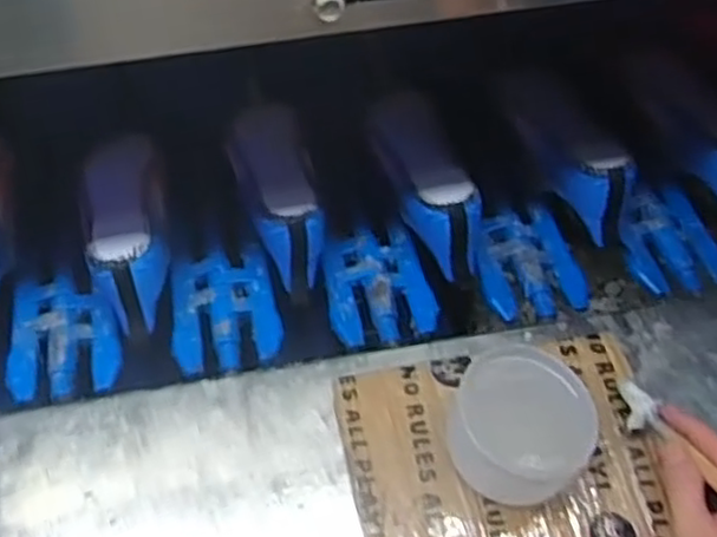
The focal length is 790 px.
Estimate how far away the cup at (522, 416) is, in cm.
56.1
